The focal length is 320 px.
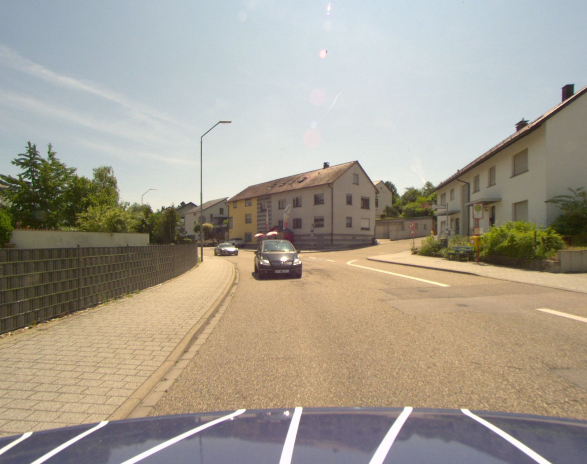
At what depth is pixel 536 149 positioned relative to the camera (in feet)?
52.7

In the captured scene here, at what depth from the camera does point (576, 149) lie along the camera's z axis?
15104 millimetres

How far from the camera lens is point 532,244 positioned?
484 inches

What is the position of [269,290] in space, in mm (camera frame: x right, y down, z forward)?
(-788, 1950, 10734)

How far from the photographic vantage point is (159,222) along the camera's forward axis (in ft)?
119

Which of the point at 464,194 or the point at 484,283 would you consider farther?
the point at 464,194

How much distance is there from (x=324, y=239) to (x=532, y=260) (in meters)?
27.1

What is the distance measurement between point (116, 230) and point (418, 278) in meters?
25.7

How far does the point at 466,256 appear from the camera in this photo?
673 inches

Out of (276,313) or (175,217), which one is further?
(175,217)

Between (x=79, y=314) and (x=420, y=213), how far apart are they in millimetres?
58235

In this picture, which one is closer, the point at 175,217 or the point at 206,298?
the point at 206,298

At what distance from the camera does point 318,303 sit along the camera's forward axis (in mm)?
8236

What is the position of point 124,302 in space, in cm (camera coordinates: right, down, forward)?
(-415, 173, 797)

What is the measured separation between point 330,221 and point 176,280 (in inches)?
1083

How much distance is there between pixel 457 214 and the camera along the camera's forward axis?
27947mm

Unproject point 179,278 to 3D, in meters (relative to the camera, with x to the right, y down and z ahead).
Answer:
(-4.60, 1.90, 13.10)

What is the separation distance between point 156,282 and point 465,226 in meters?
24.6

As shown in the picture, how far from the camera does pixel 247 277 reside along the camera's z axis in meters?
14.5

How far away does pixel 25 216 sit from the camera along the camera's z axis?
35425mm

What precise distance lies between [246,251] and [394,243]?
62.6 ft

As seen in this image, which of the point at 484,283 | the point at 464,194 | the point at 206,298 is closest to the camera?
the point at 206,298

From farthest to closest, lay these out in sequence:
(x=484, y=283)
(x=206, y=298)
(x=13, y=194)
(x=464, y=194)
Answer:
1. (x=13, y=194)
2. (x=464, y=194)
3. (x=484, y=283)
4. (x=206, y=298)
